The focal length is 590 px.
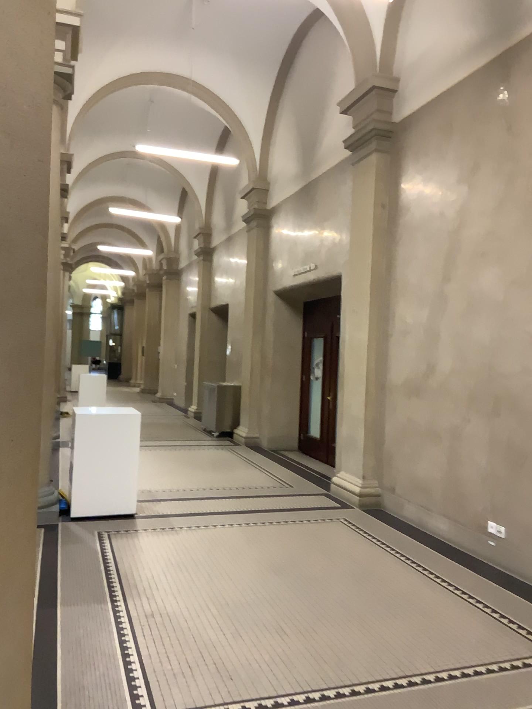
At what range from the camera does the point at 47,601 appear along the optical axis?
146 inches

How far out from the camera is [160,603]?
373 centimetres

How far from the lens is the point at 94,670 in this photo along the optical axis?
9.69 ft

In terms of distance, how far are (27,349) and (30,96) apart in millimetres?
670

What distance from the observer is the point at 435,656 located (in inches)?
127

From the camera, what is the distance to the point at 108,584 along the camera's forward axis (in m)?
3.99

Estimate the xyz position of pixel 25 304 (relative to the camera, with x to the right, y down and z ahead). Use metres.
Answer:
(-0.63, -0.11, 1.56)

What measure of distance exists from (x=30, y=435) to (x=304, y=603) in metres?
2.83

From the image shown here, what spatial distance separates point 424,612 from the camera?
3.80 metres

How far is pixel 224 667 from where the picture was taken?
3041 millimetres

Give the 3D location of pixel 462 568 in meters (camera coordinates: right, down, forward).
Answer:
(1.57, 1.76, 4.73)

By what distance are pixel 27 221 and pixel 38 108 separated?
12.8 inches

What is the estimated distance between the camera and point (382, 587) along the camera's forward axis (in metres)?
4.18

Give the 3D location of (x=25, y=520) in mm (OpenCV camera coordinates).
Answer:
(-611, 443, 1512)

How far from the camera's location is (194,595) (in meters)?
3.89
